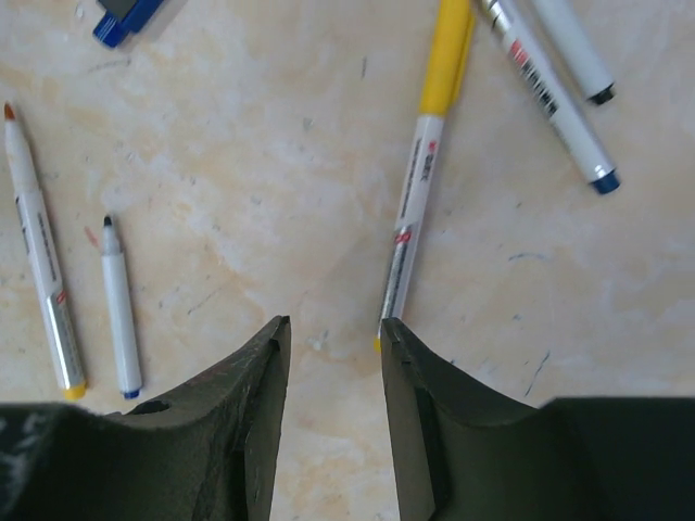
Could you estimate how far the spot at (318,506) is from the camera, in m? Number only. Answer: 0.220
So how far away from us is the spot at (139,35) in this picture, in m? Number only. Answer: 0.169
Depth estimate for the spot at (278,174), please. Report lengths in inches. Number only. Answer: 7.0
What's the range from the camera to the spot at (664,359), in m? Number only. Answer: 0.188
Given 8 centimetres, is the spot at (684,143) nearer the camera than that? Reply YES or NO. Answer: NO
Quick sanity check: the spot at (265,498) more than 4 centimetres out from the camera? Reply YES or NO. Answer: YES
